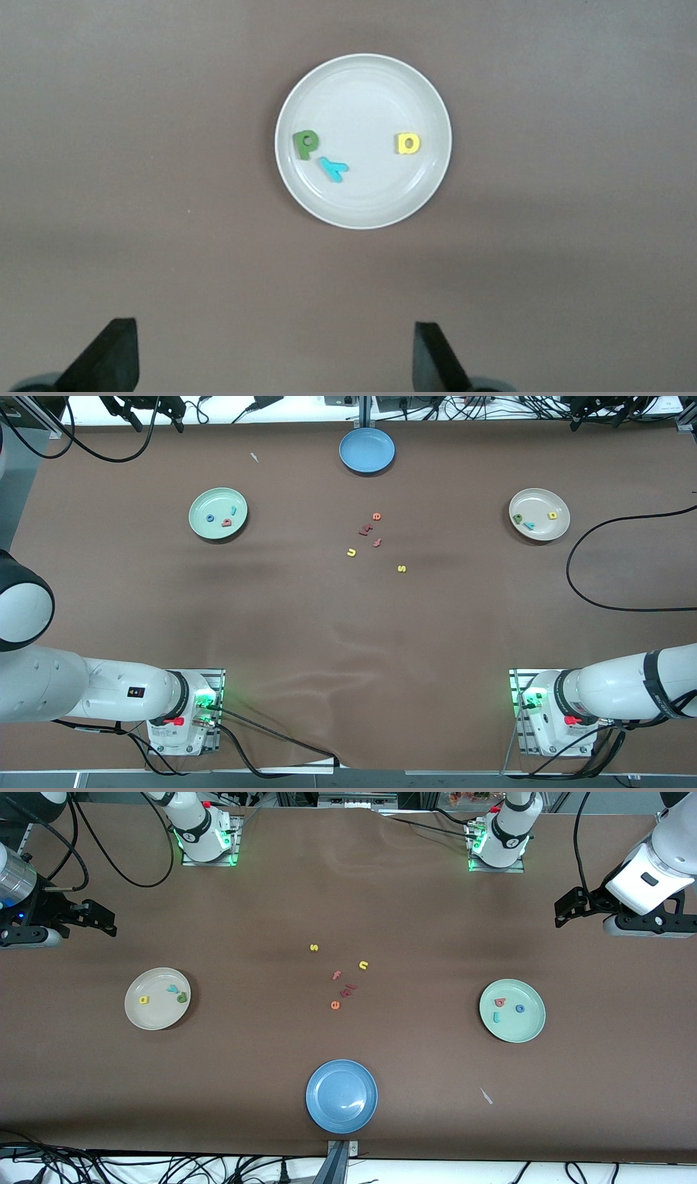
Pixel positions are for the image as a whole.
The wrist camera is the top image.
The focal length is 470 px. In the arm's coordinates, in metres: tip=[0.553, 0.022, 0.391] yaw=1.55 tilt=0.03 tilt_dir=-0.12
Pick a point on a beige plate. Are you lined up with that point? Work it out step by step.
Beige plate: pixel (363, 100)
Where the gripper would land: (298, 165)
Gap right in the picture ≈ 0.073 m
Gap up in the picture ≈ 0.075 m
Picture right, in the arm's axes = (cos(yaw), sin(yaw)) = (cos(1.55), sin(1.55)) = (0.021, 1.000)
Picture up, in the arm's axes = (-sin(yaw), cos(yaw)) = (-1.000, 0.021)
Move = gap right × picture right + gap up × picture up = 0.073 × (0.021, 1.000) + 0.075 × (-1.000, 0.021) = (-0.073, 0.075) m
New position = tip + move = (0.553, 0.022) + (-0.073, 0.075) = (0.480, 0.097) m
Distance to move = √((-0.073)² + 0.075²) = 0.105 m
Lined up (within 0.02 m)? 0.105 ≥ 0.02, so no
